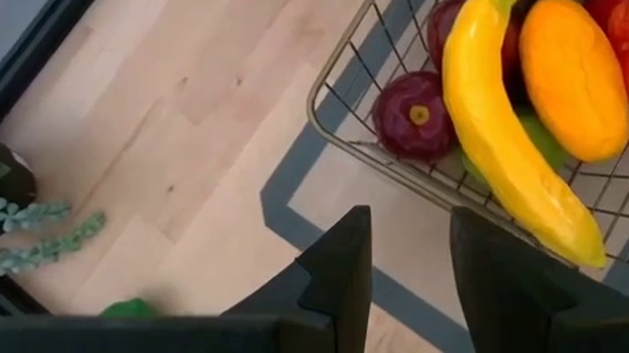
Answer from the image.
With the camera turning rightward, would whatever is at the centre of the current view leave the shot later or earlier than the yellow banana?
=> earlier
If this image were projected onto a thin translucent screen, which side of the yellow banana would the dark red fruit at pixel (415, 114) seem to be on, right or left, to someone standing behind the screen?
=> right
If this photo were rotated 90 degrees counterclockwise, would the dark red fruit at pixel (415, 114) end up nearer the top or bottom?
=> top
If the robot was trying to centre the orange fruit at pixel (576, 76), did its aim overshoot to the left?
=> yes
